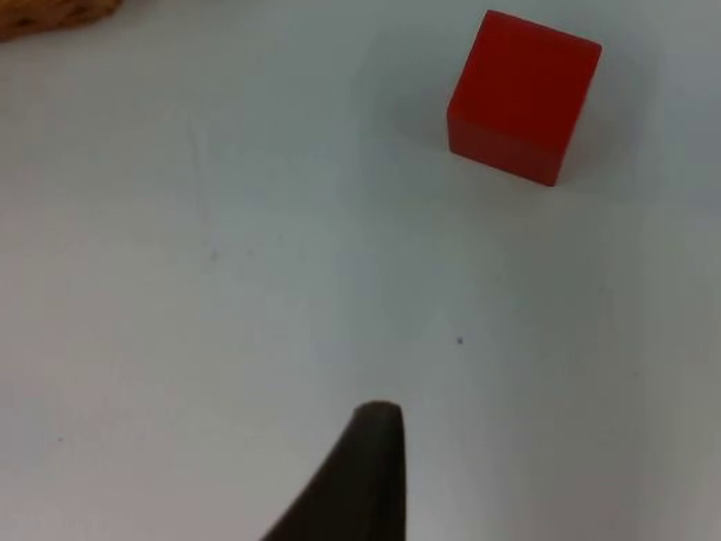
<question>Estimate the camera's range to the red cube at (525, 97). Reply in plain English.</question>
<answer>The camera sees the red cube at (525, 97) at a depth of 33.0 centimeters.</answer>
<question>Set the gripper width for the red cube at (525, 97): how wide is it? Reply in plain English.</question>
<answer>To fit around the red cube at (525, 97), the fingers should spread 5.0 centimeters.</answer>
